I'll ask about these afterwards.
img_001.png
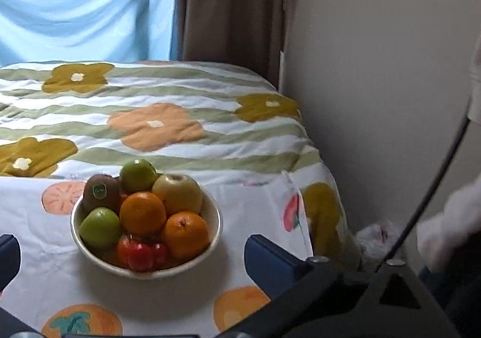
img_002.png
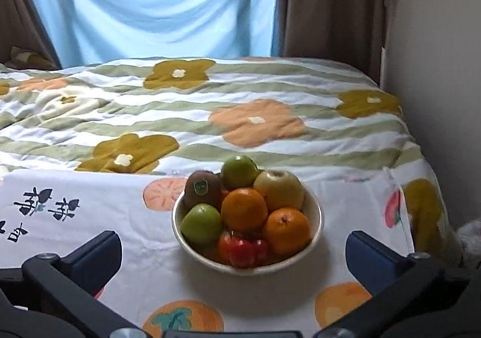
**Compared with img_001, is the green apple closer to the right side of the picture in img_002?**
yes

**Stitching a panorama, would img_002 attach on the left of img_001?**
yes

